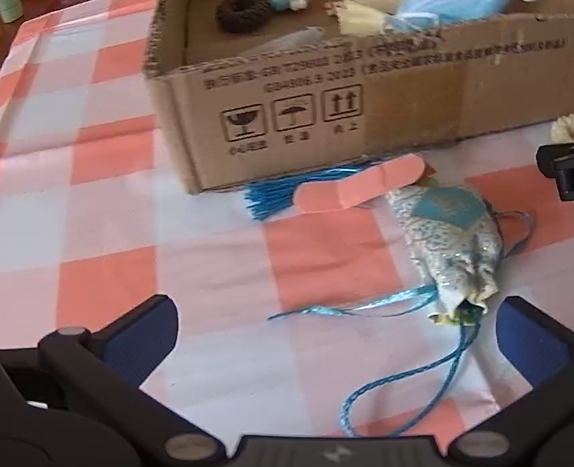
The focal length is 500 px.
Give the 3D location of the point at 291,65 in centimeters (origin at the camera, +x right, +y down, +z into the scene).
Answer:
(0.1, -7.4, 21.0)

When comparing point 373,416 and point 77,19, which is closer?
point 373,416

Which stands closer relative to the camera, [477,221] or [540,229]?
[477,221]

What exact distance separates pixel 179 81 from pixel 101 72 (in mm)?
193

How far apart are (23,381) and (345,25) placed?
0.31 meters

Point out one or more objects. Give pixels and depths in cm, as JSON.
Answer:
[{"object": "fabric sachet", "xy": [452, 248], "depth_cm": 19.8}]

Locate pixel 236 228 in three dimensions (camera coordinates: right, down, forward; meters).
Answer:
(-0.026, -0.002, 0.250)

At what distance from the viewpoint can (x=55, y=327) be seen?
0.726 feet

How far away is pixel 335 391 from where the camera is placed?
192mm

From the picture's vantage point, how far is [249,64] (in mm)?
205

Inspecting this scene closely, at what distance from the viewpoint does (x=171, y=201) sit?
26.6cm

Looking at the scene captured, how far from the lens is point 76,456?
60 mm

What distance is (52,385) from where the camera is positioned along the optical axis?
8.6 centimetres

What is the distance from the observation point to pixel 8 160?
295 mm

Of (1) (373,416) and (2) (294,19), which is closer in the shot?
(1) (373,416)

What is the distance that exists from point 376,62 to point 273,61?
0.05 meters

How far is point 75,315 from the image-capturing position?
22.5 cm
